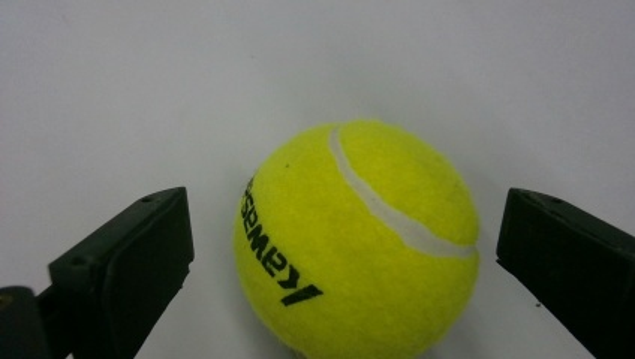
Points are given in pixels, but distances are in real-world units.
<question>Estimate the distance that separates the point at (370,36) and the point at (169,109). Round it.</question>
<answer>10cm.</answer>
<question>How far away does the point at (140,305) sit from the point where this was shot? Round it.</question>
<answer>6cm.</answer>
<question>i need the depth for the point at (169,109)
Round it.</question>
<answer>14cm.</answer>
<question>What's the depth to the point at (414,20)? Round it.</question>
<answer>15cm.</answer>
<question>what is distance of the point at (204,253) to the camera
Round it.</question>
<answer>12cm.</answer>
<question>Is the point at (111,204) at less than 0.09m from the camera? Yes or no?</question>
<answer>No.</answer>
